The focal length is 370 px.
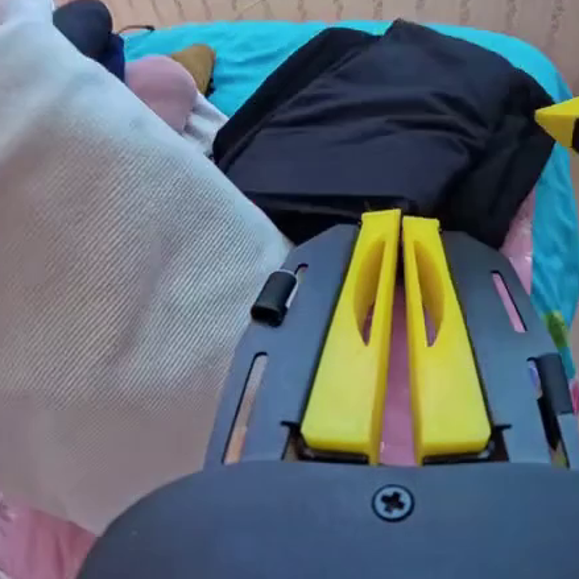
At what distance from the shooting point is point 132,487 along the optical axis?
273mm

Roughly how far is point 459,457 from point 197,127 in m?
0.450

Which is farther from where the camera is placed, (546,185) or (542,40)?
(542,40)

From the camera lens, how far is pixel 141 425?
25.0cm

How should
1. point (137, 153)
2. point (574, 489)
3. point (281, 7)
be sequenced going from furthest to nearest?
1. point (281, 7)
2. point (137, 153)
3. point (574, 489)

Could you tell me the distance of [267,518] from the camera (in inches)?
2.19

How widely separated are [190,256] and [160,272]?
0.021 m

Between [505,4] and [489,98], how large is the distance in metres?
0.990

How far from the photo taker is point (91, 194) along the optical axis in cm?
19.2

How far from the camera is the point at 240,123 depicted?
0.405m

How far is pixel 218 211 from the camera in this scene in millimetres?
236

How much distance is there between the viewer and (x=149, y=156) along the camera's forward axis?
0.201 meters

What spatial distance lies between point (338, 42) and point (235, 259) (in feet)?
1.313

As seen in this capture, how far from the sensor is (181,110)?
400 mm

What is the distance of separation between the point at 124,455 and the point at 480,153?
15.83 inches

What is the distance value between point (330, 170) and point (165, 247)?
18.5 cm

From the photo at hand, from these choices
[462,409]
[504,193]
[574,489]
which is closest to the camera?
[574,489]

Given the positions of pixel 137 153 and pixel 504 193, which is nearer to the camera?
pixel 137 153

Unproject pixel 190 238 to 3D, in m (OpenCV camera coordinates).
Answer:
(-0.062, -0.029, 0.230)

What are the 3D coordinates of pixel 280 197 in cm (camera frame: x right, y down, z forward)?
(-1.0, -8.3, 33.9)

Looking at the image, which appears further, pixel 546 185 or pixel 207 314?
pixel 546 185

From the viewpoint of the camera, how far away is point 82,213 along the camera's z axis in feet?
0.635

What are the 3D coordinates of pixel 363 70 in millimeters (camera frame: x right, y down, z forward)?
(80, -271, 404)
